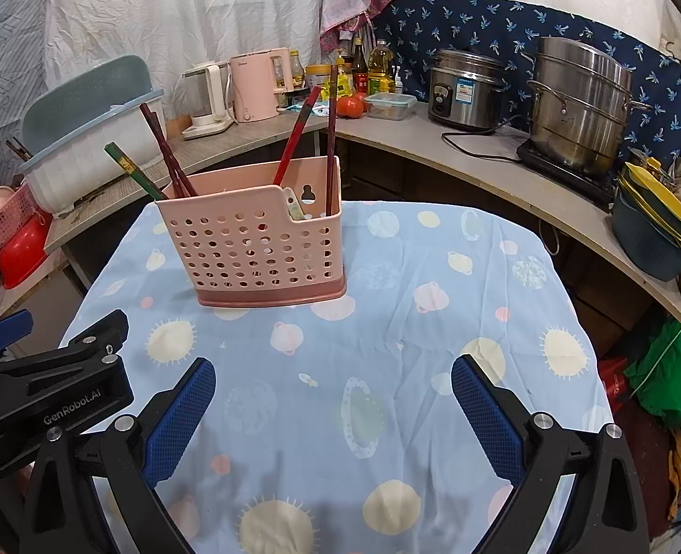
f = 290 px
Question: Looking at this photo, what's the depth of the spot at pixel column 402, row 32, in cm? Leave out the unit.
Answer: 93.8

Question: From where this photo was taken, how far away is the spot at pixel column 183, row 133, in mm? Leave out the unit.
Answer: 707

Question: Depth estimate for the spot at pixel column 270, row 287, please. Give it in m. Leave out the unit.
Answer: 0.320

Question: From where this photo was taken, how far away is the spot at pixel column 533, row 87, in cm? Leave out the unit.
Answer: 47.9

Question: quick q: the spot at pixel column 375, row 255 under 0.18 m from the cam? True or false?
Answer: false

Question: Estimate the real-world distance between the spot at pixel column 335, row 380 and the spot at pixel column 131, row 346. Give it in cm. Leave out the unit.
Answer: 25.2

